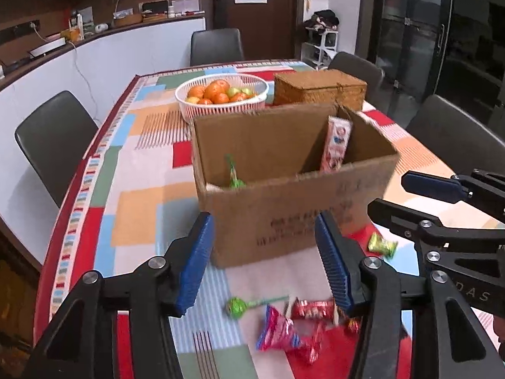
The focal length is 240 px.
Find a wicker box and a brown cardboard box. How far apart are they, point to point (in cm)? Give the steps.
Wicker box: pixel (326, 86), depth ≈ 58.7 cm
Brown cardboard box: pixel (266, 219), depth ≈ 23.6 cm
Offset across the image ≈ 29.4 cm
Depth offset = 58.7 − 23.6 = 35.1 cm
Straight-line distance = √(offset across the image² + depth offset²) = √(29.4² + 35.1²) = 45.8 cm
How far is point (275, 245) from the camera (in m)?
0.277
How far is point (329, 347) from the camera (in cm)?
19.8
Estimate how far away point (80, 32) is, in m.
1.124
